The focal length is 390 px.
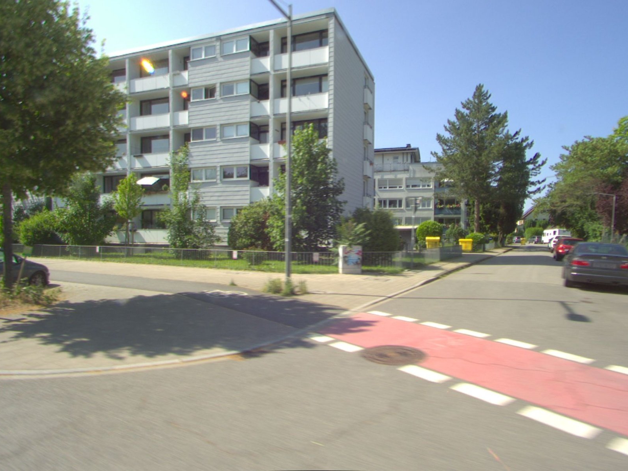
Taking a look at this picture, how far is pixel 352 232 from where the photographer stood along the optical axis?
15.2m

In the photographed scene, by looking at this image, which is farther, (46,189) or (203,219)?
(203,219)

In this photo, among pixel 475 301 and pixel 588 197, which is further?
pixel 588 197

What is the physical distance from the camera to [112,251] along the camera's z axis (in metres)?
25.3

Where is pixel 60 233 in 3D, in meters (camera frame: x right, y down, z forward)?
(-16.46, -0.14, 25.13)

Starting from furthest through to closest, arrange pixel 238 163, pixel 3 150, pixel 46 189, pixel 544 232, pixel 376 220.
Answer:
pixel 544 232 > pixel 238 163 > pixel 376 220 > pixel 46 189 > pixel 3 150

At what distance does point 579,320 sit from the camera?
6877mm

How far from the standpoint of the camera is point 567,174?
40.8 m

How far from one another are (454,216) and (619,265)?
4510cm

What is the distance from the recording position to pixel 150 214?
100ft

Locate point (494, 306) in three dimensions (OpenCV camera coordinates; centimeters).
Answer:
(391, 147, 830)

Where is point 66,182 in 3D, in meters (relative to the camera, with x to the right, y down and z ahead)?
(-5.59, -1.15, 8.74)

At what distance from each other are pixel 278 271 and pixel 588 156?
1349 inches

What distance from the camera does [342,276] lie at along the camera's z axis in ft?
44.0

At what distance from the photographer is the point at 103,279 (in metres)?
12.3

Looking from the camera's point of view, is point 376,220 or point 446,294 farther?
point 376,220

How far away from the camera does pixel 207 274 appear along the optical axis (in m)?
13.8

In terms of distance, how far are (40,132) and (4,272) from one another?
3073mm

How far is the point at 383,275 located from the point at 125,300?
8.63 meters

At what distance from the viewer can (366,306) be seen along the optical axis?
846 centimetres

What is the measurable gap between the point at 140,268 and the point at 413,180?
152ft

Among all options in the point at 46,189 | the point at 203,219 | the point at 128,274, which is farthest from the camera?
the point at 203,219

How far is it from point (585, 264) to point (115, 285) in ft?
44.6
